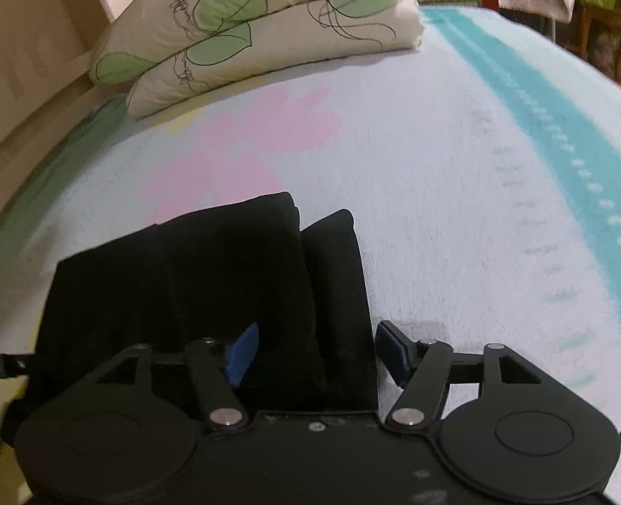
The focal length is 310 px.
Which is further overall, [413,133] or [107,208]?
[107,208]

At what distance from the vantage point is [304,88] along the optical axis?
0.407m

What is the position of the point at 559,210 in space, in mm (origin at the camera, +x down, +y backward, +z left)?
(-32, -174, -184)

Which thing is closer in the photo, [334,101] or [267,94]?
[334,101]

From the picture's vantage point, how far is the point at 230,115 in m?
0.415

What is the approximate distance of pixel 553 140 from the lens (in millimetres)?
219

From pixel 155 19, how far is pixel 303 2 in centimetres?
27.2

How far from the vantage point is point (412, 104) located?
0.309 m

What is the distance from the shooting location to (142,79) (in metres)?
0.506

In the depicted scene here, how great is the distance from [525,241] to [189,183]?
32.3cm

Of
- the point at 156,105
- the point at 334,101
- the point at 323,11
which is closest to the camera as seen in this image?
the point at 334,101

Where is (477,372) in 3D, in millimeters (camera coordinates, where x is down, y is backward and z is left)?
(36, -78, -50)

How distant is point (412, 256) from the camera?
0.617 feet

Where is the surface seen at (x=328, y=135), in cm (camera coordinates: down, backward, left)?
(-12.1, -30.6, -1.8)

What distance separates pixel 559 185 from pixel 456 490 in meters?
0.251

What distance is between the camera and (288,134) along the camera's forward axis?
0.328 m

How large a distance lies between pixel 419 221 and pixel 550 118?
0.744 feet

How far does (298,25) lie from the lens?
0.425 meters

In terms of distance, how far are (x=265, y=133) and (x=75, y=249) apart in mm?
290

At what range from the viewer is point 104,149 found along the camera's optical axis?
1.833ft

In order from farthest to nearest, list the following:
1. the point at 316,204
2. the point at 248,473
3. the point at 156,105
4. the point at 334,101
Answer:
the point at 156,105 > the point at 334,101 > the point at 316,204 > the point at 248,473

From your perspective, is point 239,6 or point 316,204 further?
point 239,6

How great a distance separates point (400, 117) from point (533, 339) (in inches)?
10.00
